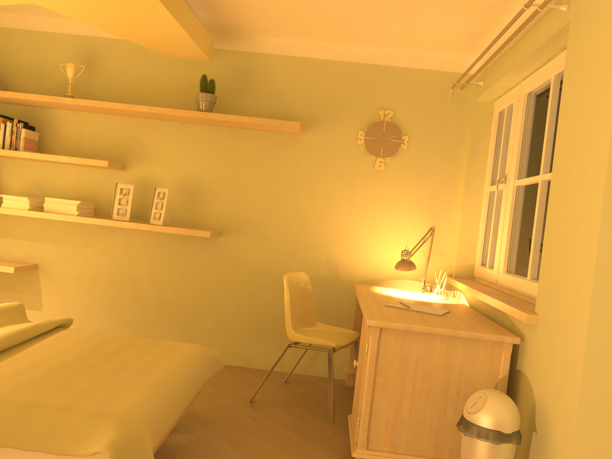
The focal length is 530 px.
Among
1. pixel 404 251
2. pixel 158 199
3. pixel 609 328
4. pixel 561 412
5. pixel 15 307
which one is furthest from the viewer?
pixel 158 199

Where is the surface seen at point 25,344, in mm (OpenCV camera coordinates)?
(-1274, 523, 2411)

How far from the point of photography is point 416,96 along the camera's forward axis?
382 cm

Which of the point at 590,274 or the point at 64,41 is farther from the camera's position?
the point at 64,41

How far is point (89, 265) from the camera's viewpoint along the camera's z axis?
12.9 feet

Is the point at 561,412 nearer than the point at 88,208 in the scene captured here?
Yes

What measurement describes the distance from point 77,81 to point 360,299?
2667mm

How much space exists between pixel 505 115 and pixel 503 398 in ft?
6.72

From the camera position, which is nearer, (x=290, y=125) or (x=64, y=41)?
(x=290, y=125)

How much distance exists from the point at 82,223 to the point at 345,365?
2211mm

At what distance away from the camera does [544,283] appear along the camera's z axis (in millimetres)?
2221

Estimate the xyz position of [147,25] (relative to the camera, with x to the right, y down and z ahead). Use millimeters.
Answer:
(-923, -1192, 3095)

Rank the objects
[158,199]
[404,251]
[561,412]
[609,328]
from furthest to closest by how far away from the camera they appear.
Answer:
[158,199]
[404,251]
[561,412]
[609,328]

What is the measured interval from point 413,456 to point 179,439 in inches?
43.8

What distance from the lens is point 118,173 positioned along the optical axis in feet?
12.9

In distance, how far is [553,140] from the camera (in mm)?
2674

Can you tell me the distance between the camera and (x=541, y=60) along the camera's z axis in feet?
9.12

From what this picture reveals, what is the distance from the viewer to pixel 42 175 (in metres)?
3.95

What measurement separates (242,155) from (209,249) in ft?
2.41

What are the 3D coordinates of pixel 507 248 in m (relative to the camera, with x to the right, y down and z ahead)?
(1.19, 0.11, 3.12)

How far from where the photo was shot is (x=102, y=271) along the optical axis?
394cm

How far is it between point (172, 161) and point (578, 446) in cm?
309

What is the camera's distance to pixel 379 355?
2.40 metres
